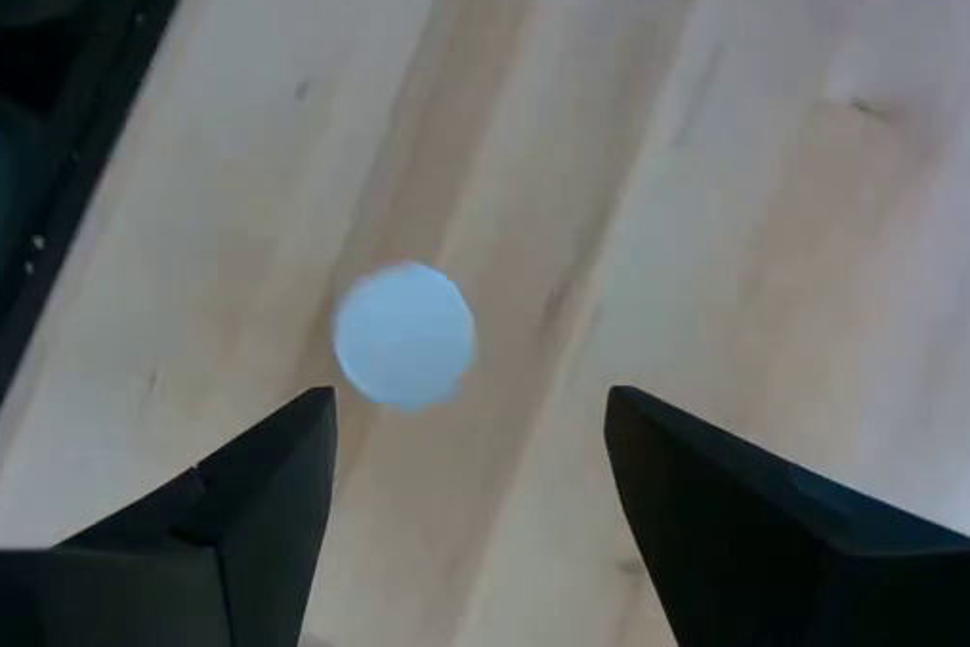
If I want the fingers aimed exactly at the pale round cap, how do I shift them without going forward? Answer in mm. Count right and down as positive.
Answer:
-15, -12
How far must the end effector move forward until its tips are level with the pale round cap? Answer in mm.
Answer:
12
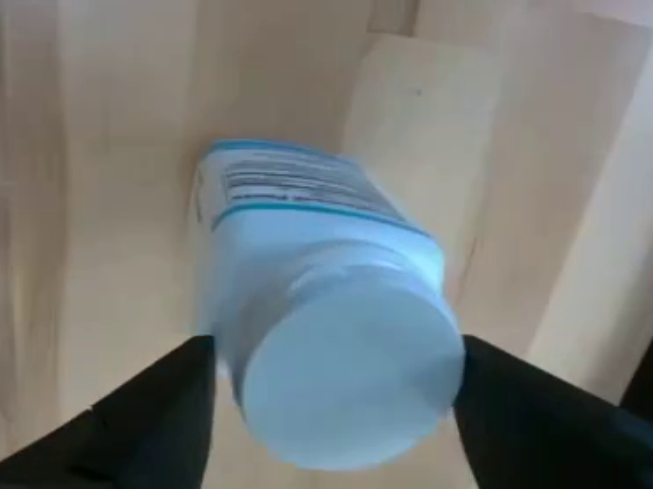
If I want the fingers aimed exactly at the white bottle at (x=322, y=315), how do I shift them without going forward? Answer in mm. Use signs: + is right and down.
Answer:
-6, -18
